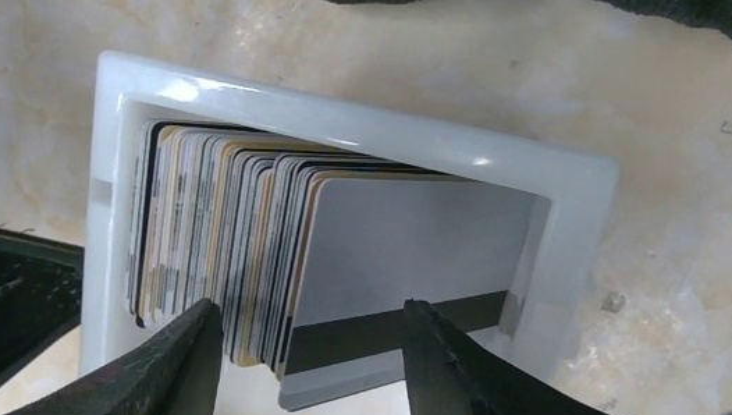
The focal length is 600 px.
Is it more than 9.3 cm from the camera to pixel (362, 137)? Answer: yes
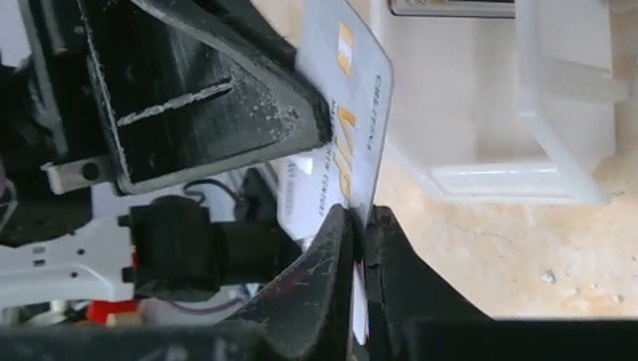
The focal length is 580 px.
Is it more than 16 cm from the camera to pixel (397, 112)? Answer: yes
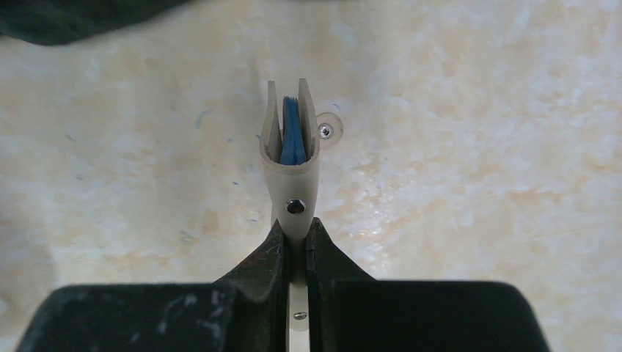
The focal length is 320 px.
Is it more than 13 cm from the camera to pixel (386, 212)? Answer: yes
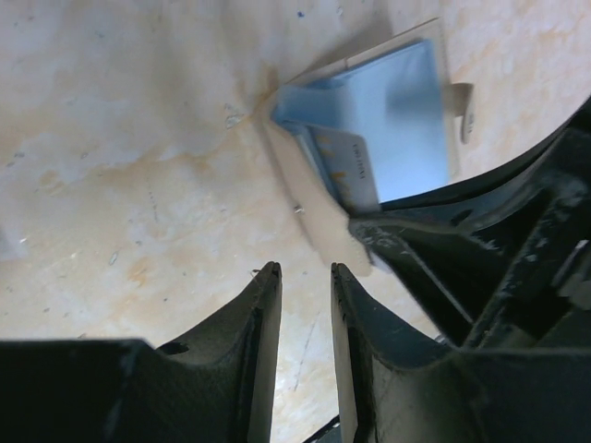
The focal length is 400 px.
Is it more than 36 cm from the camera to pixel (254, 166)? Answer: no
